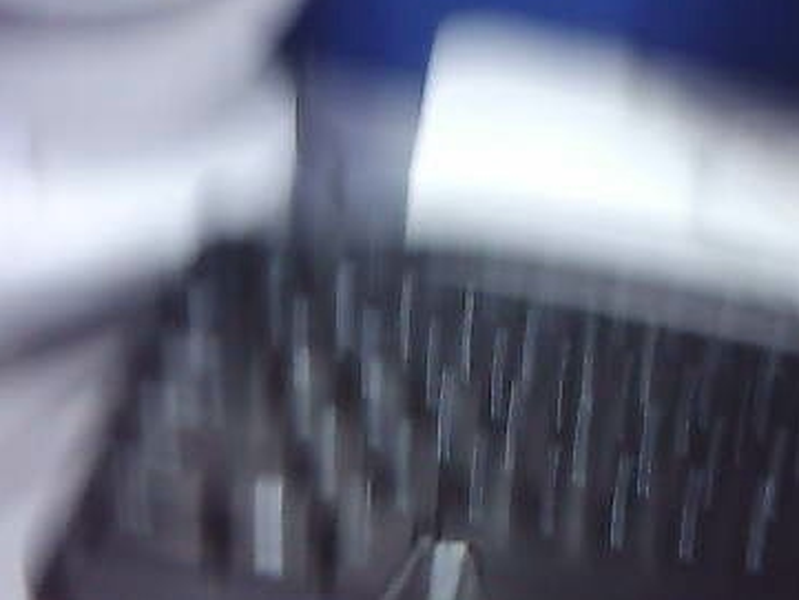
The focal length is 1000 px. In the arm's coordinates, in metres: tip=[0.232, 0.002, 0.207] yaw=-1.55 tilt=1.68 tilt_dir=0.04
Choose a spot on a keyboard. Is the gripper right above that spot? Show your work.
Keyboard: pixel (550, 461)
Going straight down, the gripper lands: below the image
Error right in the image ≈ 0.033 m
Error up in the image ≈ 0.147 m
Image right, in the arm's axes = (cos(yaw), sin(yaw)) = (cos(-1.55), sin(-1.55)) = (0.021, -1.000)
Image up, in the arm's axes = (-sin(yaw), cos(yaw)) = (1.000, 0.021)
Move = error right × image right + error up × image up = 0.033 × (0.021, -1.000) + 0.147 × (1.000, 0.021) = (0.148, -0.030) m
New position = tip + move = (0.232, 0.002) + (0.148, -0.030) = (0.380, -0.028) m
Length of the move = √(0.148² + (-0.030)²) = 0.151 m
Lined up (within 0.02 m)? 0.151 ≥ 0.02, so no
